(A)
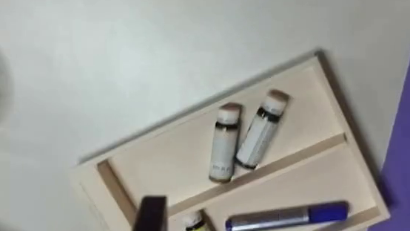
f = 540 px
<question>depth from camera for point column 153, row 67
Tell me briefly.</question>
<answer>About 55.7 cm.</answer>
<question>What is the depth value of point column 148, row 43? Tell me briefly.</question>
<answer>Approximately 55.1 cm.</answer>
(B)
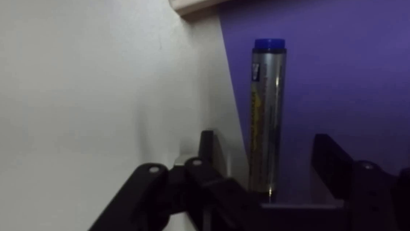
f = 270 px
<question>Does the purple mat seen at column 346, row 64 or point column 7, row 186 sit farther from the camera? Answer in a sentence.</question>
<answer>My answer is point column 7, row 186.</answer>
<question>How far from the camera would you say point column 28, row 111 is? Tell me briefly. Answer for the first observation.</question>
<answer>About 59.0 cm from the camera.</answer>
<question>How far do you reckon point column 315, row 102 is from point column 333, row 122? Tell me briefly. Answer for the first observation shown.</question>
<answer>approx 2.7 cm</answer>
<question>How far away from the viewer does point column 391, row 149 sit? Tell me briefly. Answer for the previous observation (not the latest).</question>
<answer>Approximately 54.4 cm.</answer>
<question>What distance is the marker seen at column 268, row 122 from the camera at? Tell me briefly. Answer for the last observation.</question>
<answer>Somewhere near 14.9 cm.</answer>
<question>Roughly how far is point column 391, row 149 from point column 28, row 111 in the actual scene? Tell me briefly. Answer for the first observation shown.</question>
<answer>Best guess: 38.2 cm.</answer>
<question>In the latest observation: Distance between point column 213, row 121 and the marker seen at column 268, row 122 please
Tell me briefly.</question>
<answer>roughly 3.7 cm</answer>
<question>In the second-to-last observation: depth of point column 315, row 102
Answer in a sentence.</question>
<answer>It's about 54.0 cm away.</answer>
